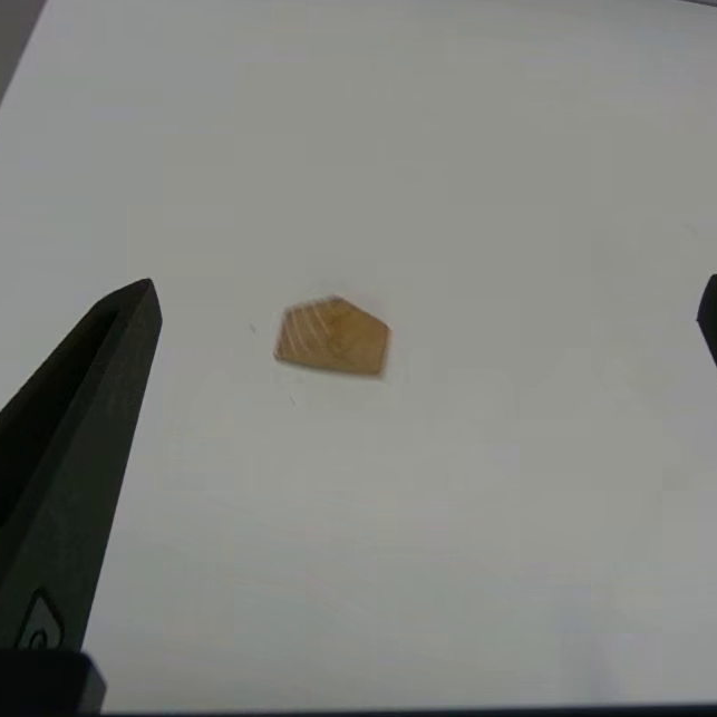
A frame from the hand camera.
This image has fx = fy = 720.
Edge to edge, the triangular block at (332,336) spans 3.3 cm.
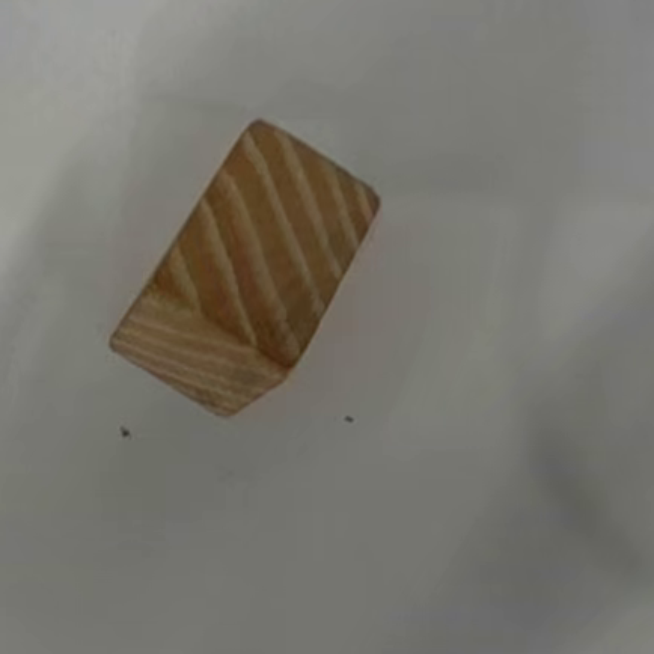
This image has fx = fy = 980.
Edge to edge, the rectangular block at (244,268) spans 2.5 cm.
